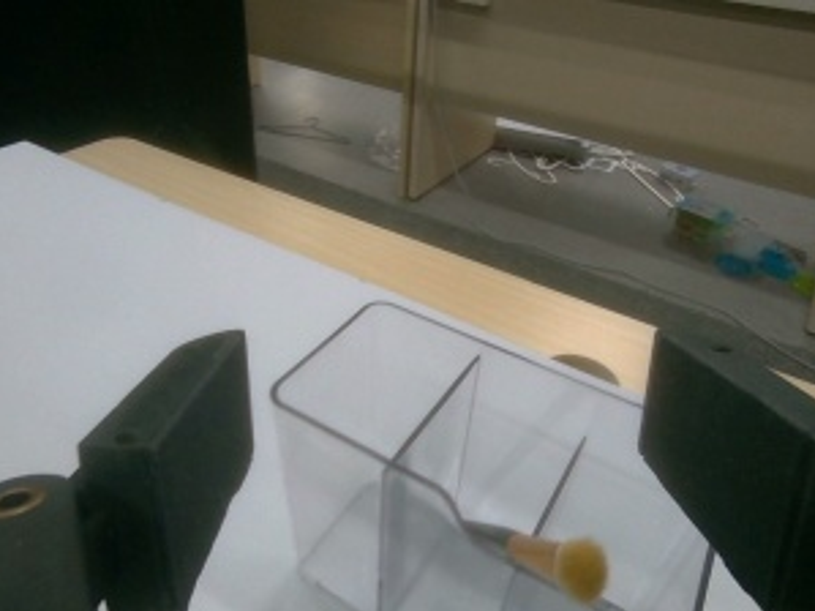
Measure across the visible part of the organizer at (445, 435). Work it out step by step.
Physical size ~ 12.5 cm
Opposite edges: (278, 430), (705, 588)
Size in pixels = sqrt((705 - 278)**2 + (588 - 430)**2) = 455 px
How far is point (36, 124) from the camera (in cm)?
101.1
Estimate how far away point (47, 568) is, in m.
0.047
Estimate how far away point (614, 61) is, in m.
1.397
